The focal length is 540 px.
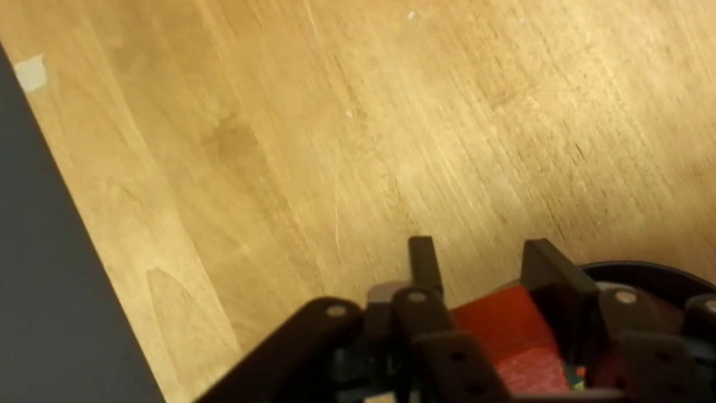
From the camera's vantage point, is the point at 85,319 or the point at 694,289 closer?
the point at 694,289

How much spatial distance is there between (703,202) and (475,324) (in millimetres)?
266

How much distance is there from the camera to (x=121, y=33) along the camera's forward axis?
0.412m

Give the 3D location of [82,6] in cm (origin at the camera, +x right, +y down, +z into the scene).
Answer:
(-20.2, -14.3, 41.9)

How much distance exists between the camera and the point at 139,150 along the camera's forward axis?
40.6 cm

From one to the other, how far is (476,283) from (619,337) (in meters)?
0.257

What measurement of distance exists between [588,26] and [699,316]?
27.9cm

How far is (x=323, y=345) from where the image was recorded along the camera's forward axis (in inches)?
4.16

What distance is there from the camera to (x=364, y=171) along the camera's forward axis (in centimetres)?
37.1

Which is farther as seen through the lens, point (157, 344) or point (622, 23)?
point (157, 344)

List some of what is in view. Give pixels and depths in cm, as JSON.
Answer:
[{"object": "pale sheen", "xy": [553, 108], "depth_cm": 34.6}]

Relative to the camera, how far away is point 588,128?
0.341 meters

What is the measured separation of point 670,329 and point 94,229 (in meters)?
0.396

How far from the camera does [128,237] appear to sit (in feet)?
1.330

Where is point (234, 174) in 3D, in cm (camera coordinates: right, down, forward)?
(-8.7, -1.9, 39.0)

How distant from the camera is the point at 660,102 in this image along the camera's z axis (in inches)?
13.08

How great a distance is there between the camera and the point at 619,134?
337 millimetres

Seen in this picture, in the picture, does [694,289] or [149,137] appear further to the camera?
[149,137]
